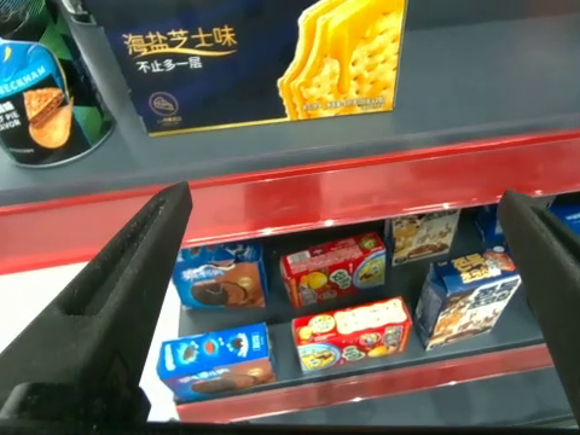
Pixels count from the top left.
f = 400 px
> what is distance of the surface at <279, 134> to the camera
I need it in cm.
approximately 24.5 cm
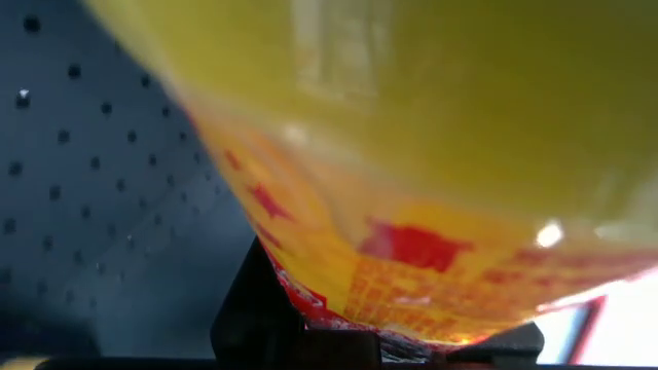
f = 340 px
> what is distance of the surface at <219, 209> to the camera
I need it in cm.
approximately 30.6 cm
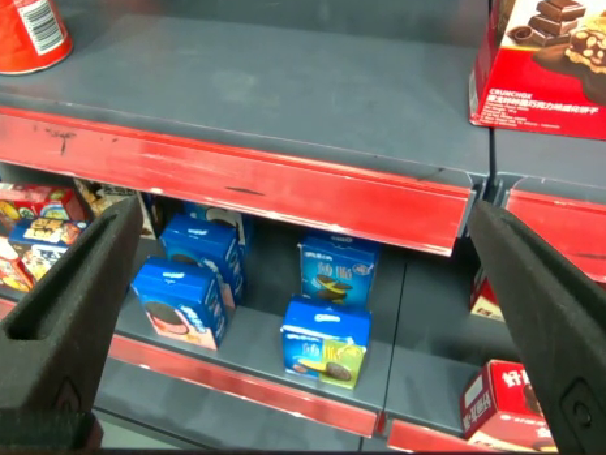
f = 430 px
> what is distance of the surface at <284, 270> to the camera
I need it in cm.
approximately 66.8 cm
